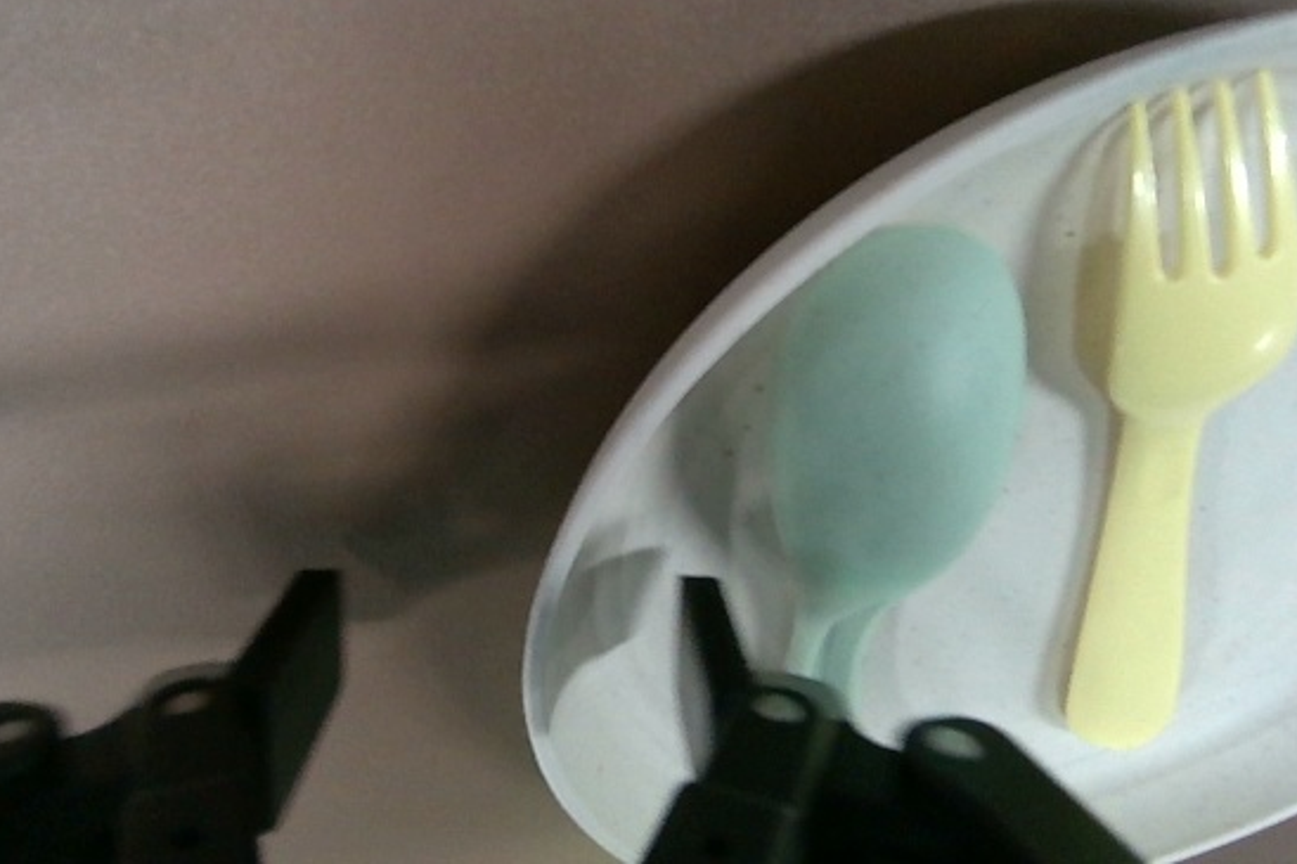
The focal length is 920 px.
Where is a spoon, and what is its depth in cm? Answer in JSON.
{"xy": [902, 349], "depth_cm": 12.0}
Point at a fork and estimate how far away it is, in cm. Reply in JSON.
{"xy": [1203, 325], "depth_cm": 13.2}
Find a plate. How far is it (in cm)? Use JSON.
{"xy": [666, 507], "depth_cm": 15.1}
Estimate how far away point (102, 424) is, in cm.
13.1
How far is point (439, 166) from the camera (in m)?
0.118
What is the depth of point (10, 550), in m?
0.140
